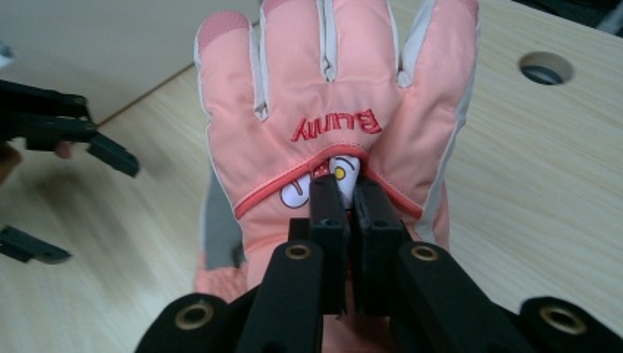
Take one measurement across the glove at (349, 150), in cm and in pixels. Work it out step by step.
Real size ≈ 9.0 cm
Edge pixels: (210, 150), (450, 150)
Apparent size = 450 - 210 = 240 px
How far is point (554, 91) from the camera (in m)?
0.301
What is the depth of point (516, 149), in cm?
27.4
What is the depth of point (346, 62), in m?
0.113
